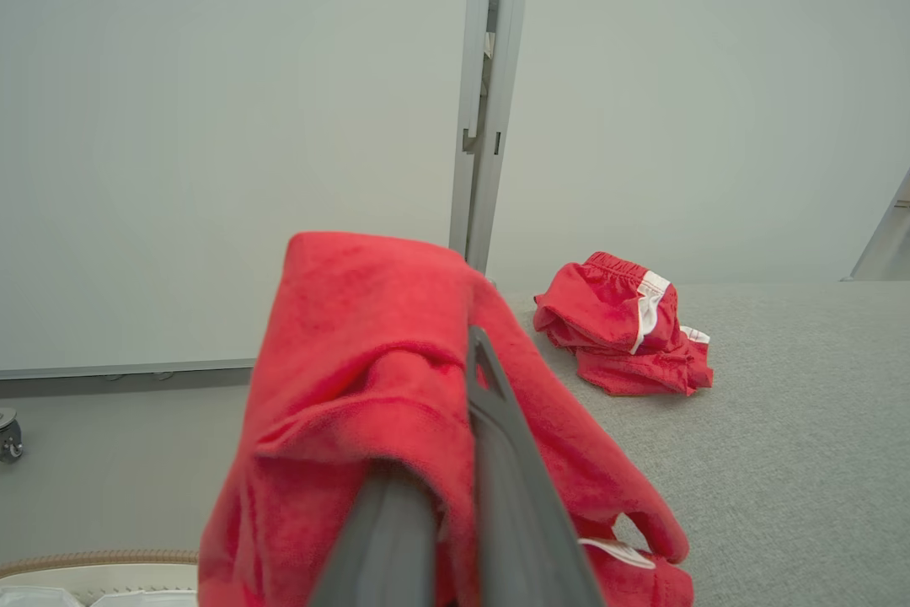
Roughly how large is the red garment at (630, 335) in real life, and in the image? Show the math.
Physical size ≈ 14.2 cm
Edge pixels: (565, 265), (684, 393)
Size in the image = sqrt((684 - 565)^2 + (393 - 265)^2) = 175 px
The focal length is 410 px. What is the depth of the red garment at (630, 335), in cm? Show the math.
Depth = focal length * physical size / size in the image = 410 * 14.2 / 175 = 33.3 cm
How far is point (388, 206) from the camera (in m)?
0.70
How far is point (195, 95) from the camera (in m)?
0.57
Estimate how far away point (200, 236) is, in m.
0.66
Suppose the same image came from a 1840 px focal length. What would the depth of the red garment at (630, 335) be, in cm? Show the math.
Depth = focal length * physical size / size in the image = 1840 * 14.2 / 175 = 149.3 cm
